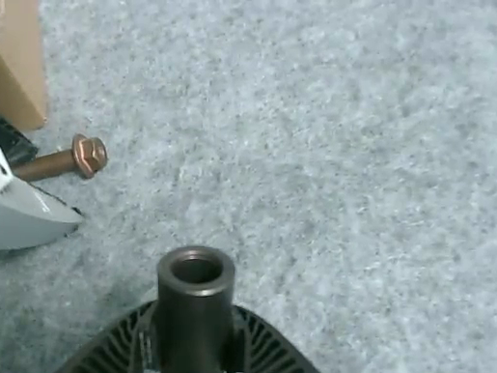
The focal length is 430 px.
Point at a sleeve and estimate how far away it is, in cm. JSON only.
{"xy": [194, 309], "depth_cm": 10.4}
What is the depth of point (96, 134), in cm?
22.1
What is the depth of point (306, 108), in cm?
20.9
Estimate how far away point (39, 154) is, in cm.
22.1
